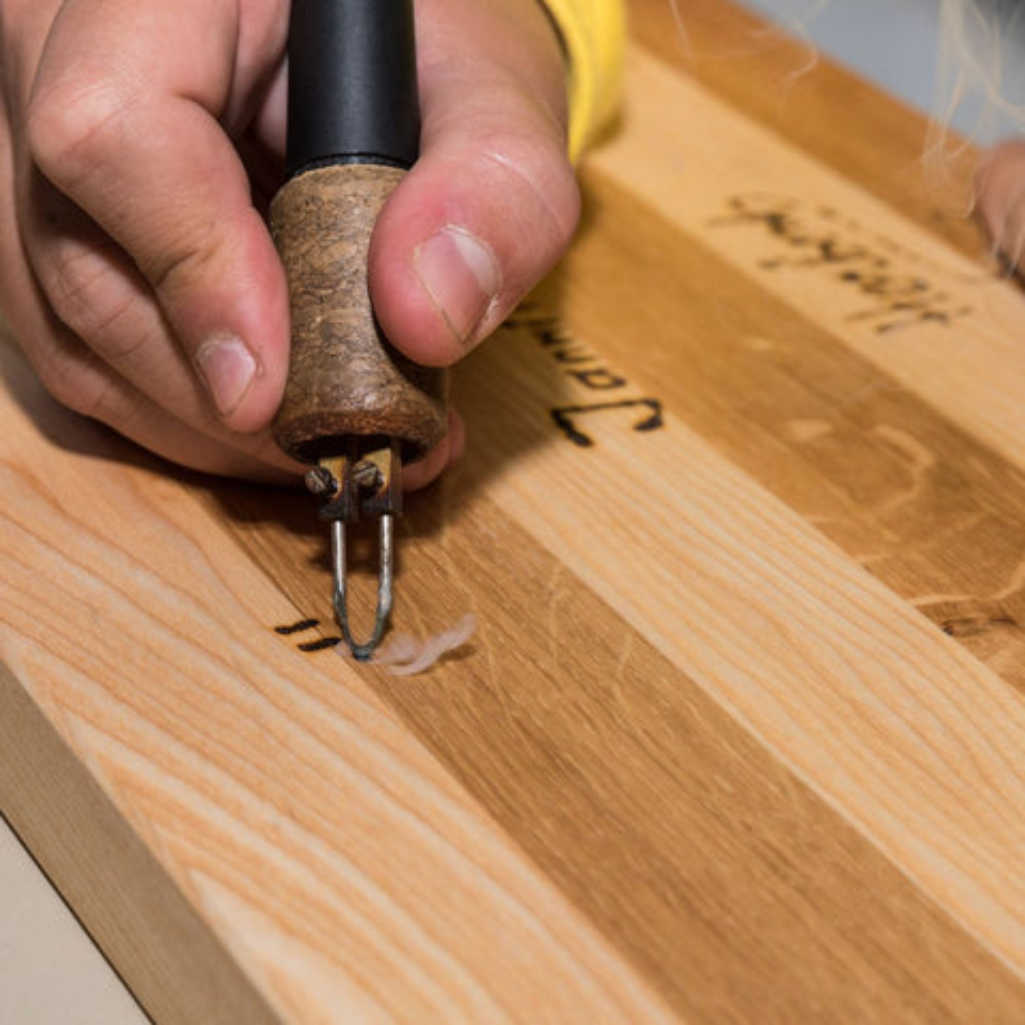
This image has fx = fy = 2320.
Question: Tell me the distance between the camera and the metal wire tip seen at (347,507). (Unit: m) Digits only.
Answer: 0.378

Question: Not the length, the width: how wide is the metal wire tip seen at (347,507) in m? Digits only.
Answer: 0.012

Question: Next: overall length of the cork grip. (Unit: m) Digits only.
Answer: 0.045

Question: Compute the depth of the cork grip in camera coordinates. (Unit: m) Digits only.
Answer: 0.373

